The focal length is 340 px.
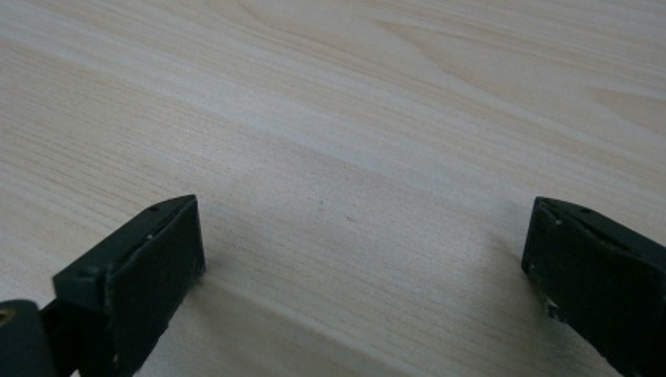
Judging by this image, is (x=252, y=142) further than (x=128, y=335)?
Yes

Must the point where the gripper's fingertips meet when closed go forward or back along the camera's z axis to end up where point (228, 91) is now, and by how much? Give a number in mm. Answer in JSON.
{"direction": "forward", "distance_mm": 18}

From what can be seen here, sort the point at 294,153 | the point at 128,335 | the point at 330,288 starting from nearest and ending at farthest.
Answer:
the point at 128,335 → the point at 330,288 → the point at 294,153

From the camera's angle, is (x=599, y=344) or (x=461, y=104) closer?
(x=599, y=344)

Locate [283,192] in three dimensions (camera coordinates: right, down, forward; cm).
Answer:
(-1.6, 0.1, 11.1)

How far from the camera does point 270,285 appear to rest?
0.10 metres

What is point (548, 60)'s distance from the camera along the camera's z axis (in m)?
0.14

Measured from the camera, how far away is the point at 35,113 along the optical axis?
0.412 feet

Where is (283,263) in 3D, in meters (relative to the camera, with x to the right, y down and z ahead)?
(-0.014, 0.022, 0.101)

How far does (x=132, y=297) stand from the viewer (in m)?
0.06

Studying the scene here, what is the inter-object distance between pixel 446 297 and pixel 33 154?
14.5cm

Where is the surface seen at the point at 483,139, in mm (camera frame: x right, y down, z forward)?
(54, -18, 121)

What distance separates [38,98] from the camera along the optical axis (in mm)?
129

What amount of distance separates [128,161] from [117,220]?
0.072 feet

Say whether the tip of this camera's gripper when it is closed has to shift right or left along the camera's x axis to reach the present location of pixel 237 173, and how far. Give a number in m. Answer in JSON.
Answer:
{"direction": "left", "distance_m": 0.040}

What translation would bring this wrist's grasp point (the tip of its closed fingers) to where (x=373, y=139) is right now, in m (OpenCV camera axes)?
(0.006, -0.026, 0.009)

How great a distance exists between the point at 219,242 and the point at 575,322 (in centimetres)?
9.3

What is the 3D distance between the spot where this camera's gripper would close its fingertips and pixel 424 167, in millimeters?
28

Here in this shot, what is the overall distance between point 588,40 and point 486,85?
0.181 ft

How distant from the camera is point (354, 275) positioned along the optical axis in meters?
0.10

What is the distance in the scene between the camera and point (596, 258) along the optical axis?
6.6 centimetres

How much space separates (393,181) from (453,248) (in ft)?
0.09

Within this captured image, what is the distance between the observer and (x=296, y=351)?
3.57 inches

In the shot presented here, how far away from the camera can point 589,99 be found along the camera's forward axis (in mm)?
129

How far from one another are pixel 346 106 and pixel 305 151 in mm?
25

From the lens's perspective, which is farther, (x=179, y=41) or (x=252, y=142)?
(x=179, y=41)

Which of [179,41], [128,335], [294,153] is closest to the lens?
[128,335]
